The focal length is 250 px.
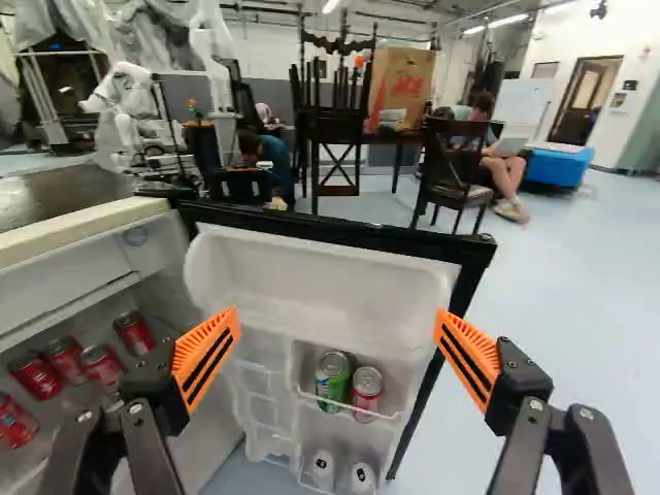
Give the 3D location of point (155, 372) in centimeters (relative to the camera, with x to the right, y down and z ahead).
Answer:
(-8.5, 5.3, 11.2)

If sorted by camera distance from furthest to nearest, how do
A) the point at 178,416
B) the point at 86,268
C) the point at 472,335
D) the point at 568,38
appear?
1. the point at 568,38
2. the point at 86,268
3. the point at 472,335
4. the point at 178,416

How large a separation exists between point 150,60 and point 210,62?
2237mm

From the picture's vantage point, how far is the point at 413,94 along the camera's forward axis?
85.25 inches

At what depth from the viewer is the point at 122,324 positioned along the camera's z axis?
541mm

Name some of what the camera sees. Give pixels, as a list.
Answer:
- swung-out door [320,284]
- green can [331,381]
- red can [366,393]

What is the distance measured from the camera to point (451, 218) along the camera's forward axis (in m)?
2.473

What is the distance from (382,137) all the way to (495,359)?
215.3cm

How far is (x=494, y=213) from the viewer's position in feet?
8.649

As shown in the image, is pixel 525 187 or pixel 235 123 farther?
pixel 525 187

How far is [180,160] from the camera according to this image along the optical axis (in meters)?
2.058

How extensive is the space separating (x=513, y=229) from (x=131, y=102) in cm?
339.4

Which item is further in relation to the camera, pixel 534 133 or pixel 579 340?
pixel 534 133

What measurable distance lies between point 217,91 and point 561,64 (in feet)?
23.182

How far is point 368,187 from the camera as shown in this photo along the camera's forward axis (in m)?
3.263

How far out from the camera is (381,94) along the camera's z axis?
2.125 metres

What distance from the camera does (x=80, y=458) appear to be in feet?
0.263

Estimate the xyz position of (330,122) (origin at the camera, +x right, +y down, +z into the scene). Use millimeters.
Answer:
(-69, -1002, 1809)
